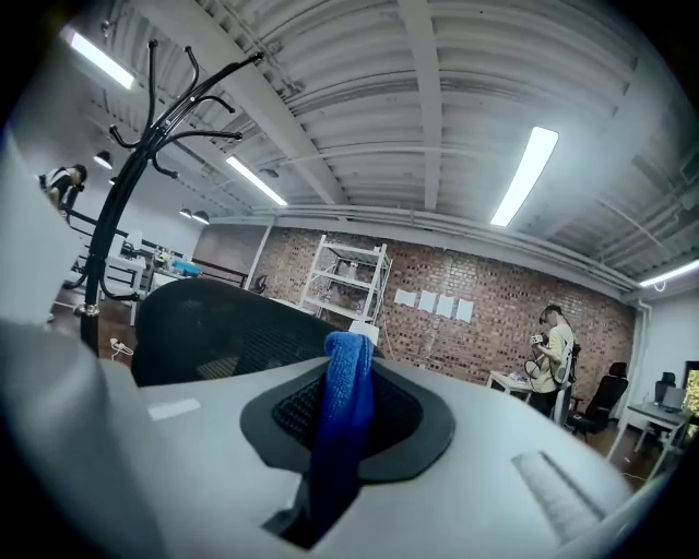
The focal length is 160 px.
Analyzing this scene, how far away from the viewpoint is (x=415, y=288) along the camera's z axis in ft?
7.96

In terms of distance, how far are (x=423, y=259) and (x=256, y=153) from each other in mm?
3350

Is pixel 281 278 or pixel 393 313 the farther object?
pixel 281 278

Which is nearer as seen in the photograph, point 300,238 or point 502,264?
point 502,264

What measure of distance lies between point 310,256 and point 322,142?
2.11 m

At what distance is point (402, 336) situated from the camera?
2.33 m

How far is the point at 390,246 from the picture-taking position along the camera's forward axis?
275.7cm

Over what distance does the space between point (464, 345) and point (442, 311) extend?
23.07 inches

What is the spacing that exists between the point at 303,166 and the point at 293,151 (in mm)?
259

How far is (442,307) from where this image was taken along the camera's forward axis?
87.27 inches

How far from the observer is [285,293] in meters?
3.38

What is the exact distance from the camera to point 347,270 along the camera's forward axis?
2.97 m

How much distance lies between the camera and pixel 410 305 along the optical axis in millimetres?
2399

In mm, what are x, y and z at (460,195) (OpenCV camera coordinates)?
(1515, -1118, 1921)

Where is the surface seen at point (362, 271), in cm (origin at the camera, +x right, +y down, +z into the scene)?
(18.3, -8.5, 283.7)

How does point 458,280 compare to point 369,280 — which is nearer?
point 458,280

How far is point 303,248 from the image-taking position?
349.6 centimetres
